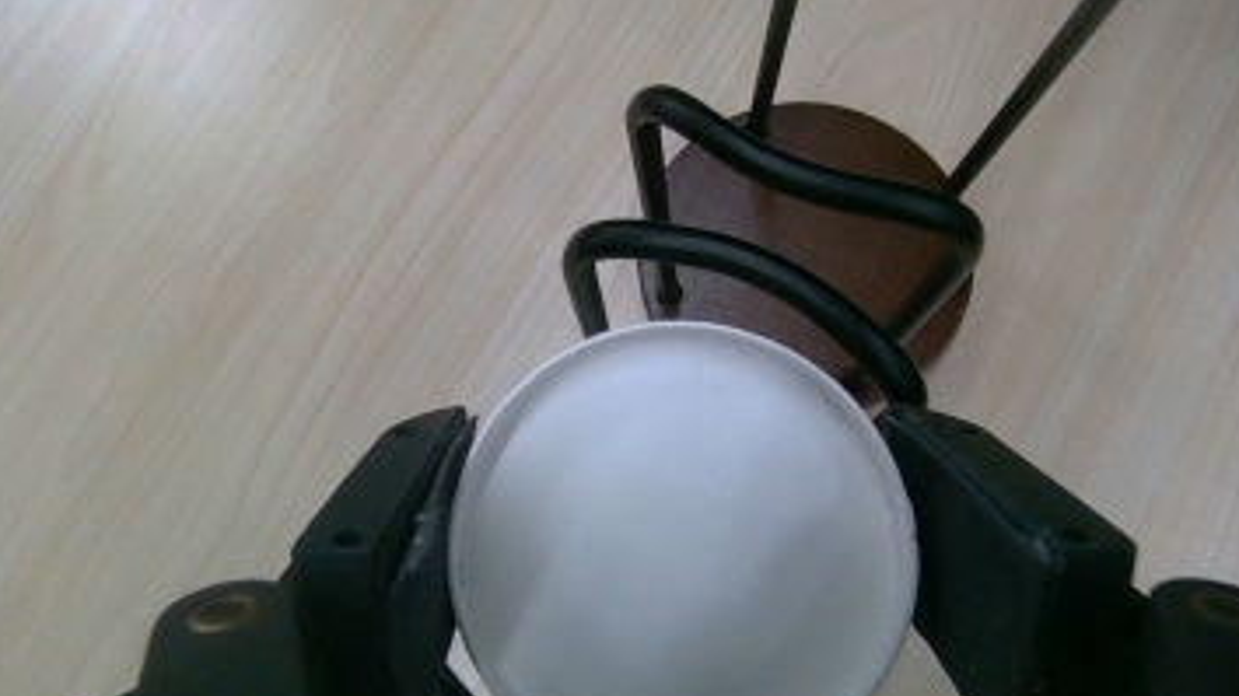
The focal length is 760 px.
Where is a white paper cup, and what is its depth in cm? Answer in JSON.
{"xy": [684, 561], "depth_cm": 8.5}
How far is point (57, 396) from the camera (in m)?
0.27
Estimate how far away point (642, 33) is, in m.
0.28
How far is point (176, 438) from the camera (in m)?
0.26
